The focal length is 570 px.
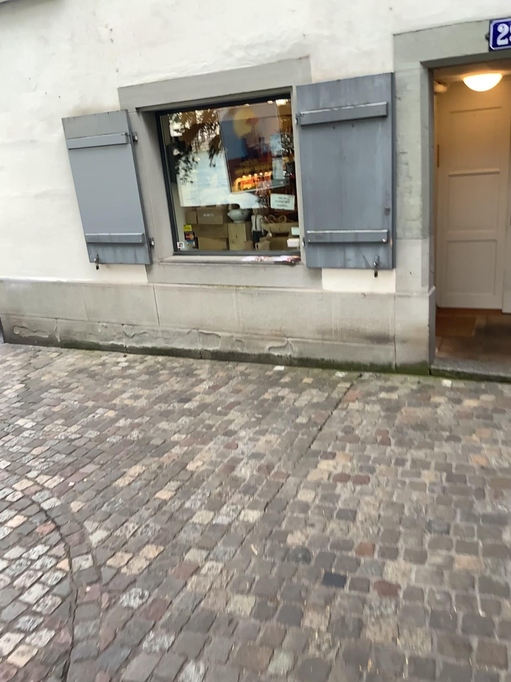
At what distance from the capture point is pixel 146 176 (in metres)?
4.61

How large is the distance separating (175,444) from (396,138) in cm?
236

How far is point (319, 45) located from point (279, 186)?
3.60 feet

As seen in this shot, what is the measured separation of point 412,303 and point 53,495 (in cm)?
261

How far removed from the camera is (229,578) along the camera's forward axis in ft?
7.19

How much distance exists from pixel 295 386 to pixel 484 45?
7.87ft

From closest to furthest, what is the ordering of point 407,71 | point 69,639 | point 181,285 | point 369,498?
point 69,639 → point 369,498 → point 407,71 → point 181,285

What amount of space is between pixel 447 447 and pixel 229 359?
84.2 inches

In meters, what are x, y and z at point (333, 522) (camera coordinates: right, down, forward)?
(0.34, 0.82, 2.46)

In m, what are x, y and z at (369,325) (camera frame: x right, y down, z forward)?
(0.84, -0.06, 4.13)

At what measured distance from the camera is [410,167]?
12.0 feet

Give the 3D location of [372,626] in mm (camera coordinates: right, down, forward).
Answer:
(395, 976, 1891)

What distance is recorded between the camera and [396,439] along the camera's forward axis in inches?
123

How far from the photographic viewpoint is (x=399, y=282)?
3.94 m

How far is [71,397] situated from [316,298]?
2000 millimetres

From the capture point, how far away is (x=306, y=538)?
2379 millimetres

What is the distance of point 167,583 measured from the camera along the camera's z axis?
7.25 ft

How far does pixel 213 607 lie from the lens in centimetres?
205

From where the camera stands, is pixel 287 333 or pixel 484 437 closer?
pixel 484 437

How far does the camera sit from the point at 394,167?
367cm

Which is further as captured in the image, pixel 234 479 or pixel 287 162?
pixel 287 162

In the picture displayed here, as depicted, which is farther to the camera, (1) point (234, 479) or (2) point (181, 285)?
(2) point (181, 285)

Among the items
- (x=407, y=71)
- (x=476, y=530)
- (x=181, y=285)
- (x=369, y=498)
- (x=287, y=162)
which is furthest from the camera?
(x=181, y=285)
